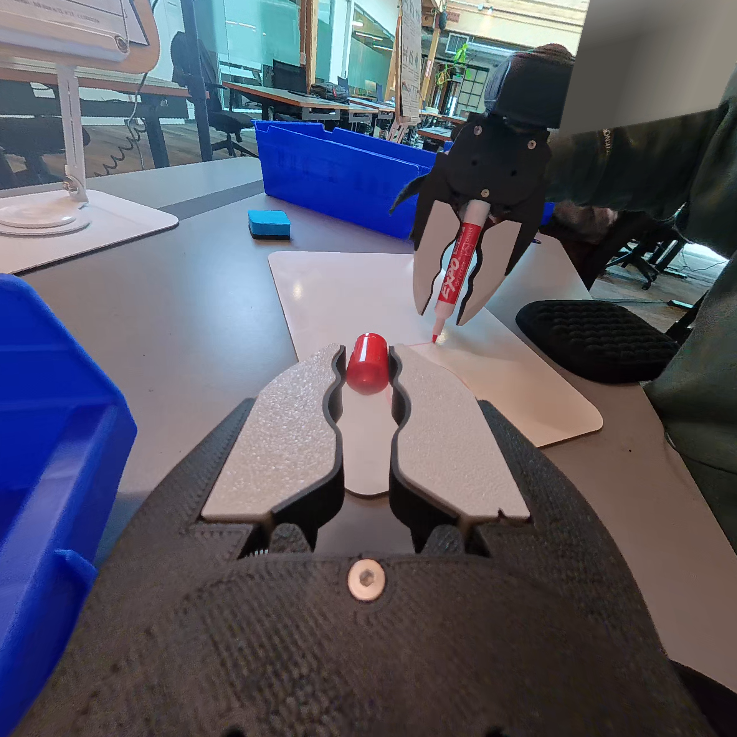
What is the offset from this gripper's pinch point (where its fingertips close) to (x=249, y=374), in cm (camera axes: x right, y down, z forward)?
(-8.6, 1.3, 8.0)

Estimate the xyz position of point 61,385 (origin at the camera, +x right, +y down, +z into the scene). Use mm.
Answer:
(-120, 7, 121)

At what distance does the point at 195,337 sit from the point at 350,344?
0.12 meters

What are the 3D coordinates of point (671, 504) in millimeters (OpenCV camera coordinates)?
(199, 89, 203)

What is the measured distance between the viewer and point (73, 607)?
9.7cm

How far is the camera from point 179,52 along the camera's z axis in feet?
9.59

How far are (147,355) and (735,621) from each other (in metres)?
0.38

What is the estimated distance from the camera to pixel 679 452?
0.24 meters

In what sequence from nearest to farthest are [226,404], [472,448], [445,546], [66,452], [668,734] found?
[668,734] → [445,546] → [472,448] → [66,452] → [226,404]

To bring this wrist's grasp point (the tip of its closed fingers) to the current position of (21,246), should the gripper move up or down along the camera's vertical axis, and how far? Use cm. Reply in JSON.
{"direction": "up", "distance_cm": 10.5}

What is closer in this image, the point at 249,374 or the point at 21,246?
the point at 249,374

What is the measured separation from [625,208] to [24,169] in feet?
9.43

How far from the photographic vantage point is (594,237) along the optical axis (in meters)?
0.89

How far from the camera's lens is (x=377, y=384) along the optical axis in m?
0.12

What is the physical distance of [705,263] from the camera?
344.7 cm

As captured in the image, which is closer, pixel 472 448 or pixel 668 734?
pixel 668 734

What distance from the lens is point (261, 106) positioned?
9.396 feet

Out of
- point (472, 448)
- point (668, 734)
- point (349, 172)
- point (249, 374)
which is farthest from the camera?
point (349, 172)

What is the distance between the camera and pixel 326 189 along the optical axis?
1.632 ft

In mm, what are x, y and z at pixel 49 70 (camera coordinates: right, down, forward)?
(-1237, -1155, 1199)

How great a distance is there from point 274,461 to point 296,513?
0.046 ft

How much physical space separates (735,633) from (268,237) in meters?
0.51

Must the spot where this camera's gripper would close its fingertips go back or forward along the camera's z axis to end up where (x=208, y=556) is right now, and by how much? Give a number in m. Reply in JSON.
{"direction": "back", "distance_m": 0.088}

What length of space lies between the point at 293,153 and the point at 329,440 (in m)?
0.55

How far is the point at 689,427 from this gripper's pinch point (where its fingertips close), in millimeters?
277

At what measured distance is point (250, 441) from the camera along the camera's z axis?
3.15 inches

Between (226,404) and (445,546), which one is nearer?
(445,546)
